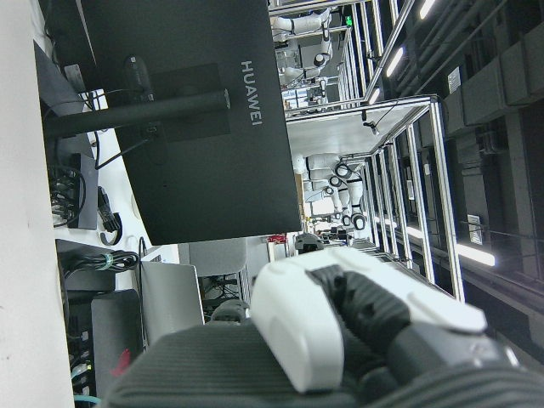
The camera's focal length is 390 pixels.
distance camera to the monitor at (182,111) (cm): 65
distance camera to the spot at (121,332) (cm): 78
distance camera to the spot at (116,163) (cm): 95
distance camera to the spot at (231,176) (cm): 75
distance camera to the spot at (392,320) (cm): 9
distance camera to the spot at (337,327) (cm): 9
